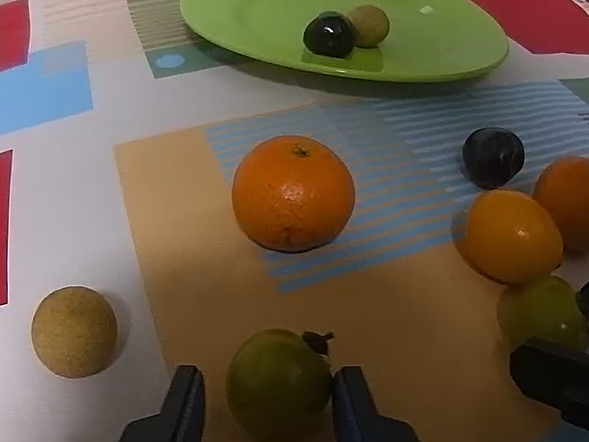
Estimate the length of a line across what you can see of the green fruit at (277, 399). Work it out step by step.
Physical size ≈ 2.8 cm
Endpoints: (277, 438), (279, 329)
Size in pixels = √((279 - 277)² + (438 - 329)²) = 109 px
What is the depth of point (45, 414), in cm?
12.5
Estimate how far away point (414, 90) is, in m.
0.25
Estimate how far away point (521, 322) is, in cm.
13.5
